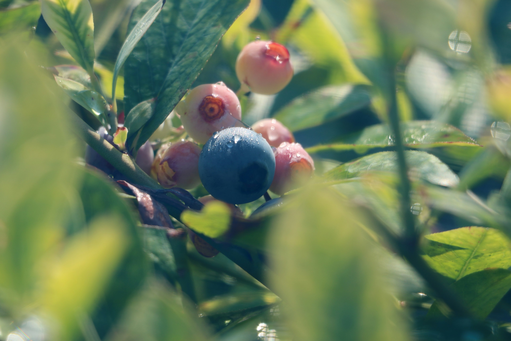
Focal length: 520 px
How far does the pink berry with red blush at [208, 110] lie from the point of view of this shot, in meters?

0.11 m.

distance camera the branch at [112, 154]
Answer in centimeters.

Looks like 10 cm.

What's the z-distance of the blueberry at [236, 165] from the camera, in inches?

The blueberry at [236, 165] sits about 4 in away.

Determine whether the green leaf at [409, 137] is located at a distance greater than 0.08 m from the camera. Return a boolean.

True

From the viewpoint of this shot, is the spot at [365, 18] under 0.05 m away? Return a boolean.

False

